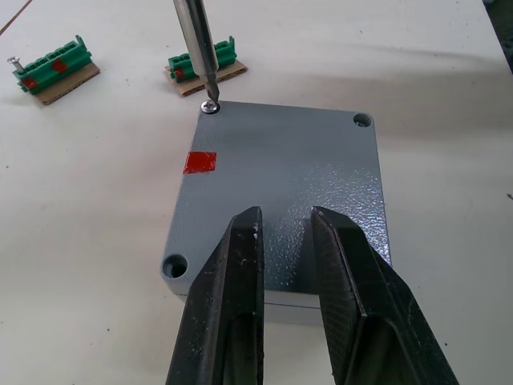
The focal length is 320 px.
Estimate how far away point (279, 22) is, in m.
0.27
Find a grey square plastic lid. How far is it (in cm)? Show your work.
Position in the image: (287, 160)
Edges: (178, 198), (383, 197)
Size in the image = √((383 − 178)² + (198 − 197)²) = 205 px
True size ≈ 7.0 cm
Distance from the camera = focal length × true size / size in the image = 320 × 7.0 / 205 = 10.9 cm
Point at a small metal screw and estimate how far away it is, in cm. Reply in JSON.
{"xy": [209, 106], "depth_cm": 12.7}
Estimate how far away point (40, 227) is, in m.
0.16
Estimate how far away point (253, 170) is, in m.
0.11
